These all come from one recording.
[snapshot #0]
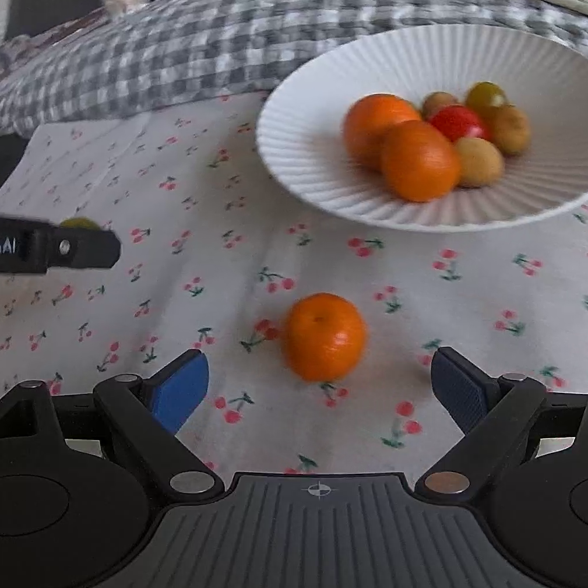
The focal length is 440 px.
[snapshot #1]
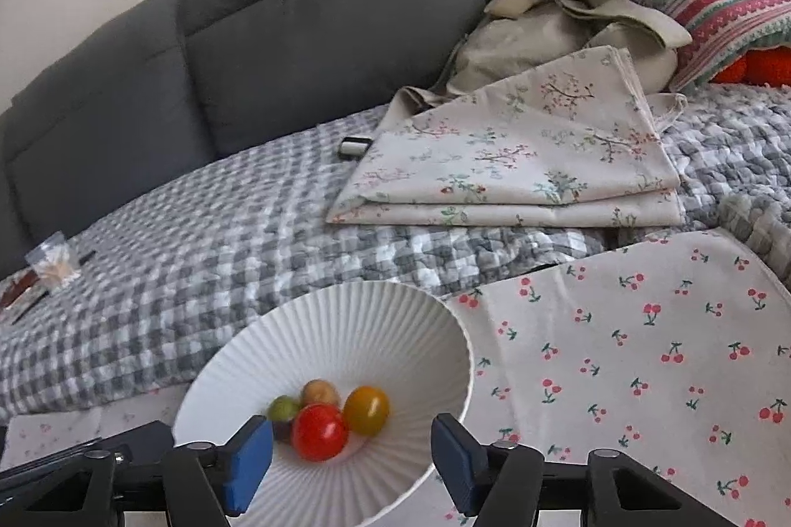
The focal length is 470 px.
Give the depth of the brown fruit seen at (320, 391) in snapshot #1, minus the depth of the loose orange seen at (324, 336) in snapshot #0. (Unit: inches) 6.0 inches.
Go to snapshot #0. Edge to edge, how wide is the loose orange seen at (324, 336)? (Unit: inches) Approximately 1.3 inches.
